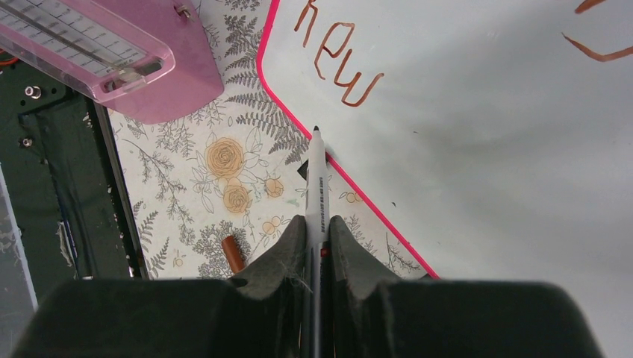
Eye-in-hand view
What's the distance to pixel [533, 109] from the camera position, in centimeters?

~14.7cm

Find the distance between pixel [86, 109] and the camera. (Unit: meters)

~0.336m

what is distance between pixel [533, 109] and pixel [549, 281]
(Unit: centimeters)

~11.1cm

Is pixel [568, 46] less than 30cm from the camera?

Yes

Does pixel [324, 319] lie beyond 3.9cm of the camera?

Yes

